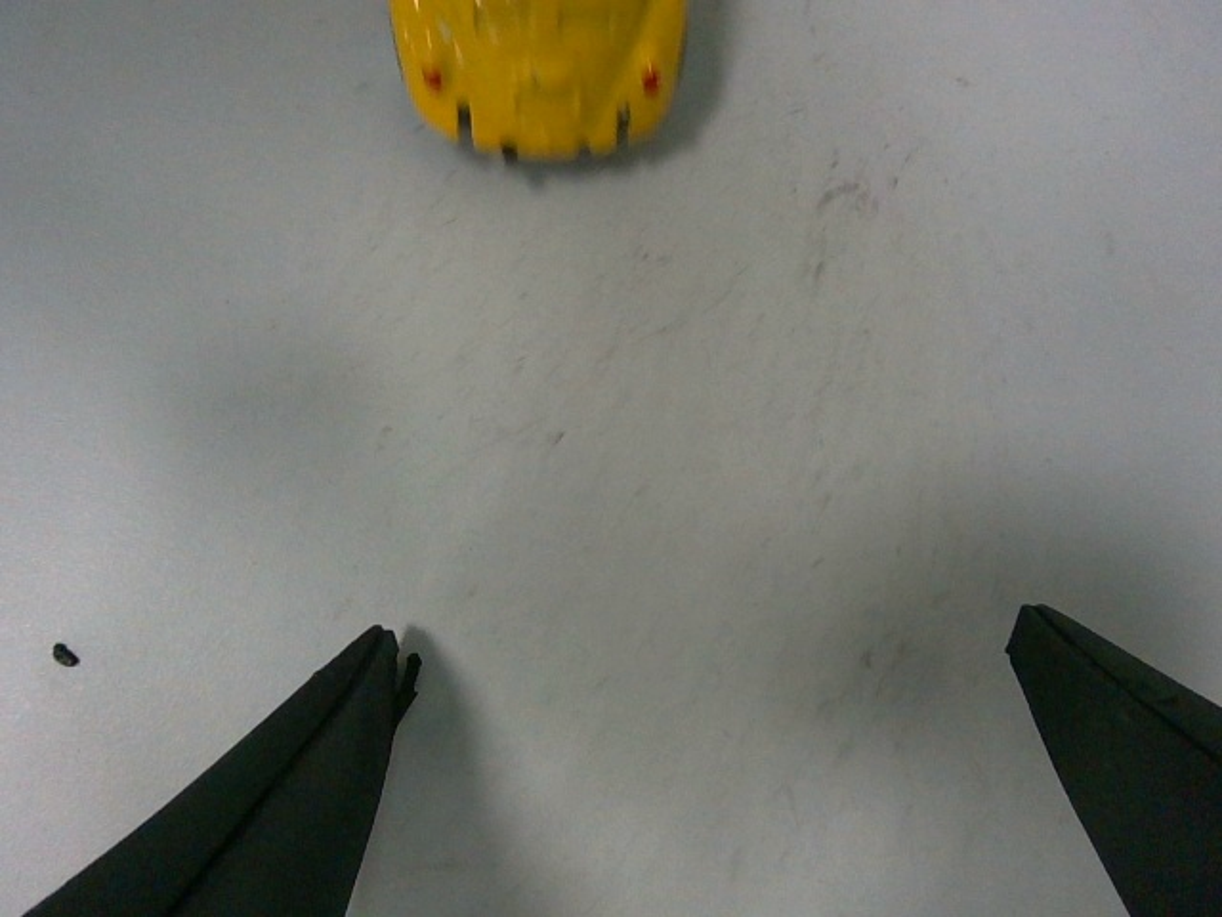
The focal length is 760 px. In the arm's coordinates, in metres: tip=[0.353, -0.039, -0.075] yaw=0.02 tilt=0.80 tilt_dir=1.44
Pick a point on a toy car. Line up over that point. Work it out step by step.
Toy car: at (539, 79)
Where the gripper would land: (656, 640)
Offset right in the picture ~ -0.021 m
Offset up in the picture ~ 0.077 m
Picture right, in the arm's axes = (cos(yaw), sin(yaw)) = (cos(0.02), sin(0.02)) = (1.000, 0.020)
Picture up, in the arm's axes = (-sin(yaw), cos(yaw)) = (-0.020, 1.000)
Move = offset right * picture right + offset up * picture up = -0.021 * (1.000, 0.020) + 0.077 * (-0.020, 1.000) = (-0.023, 0.077) m
Target = tip + move = (0.353, -0.039) + (-0.023, 0.077) = (0.330, 0.038) m
Distance to move = sqrt((-0.023)**2 + 0.077**2) = 0.080 m
Lined up before the move (within 0.02 m)? 0.080 >= 0.02, so no
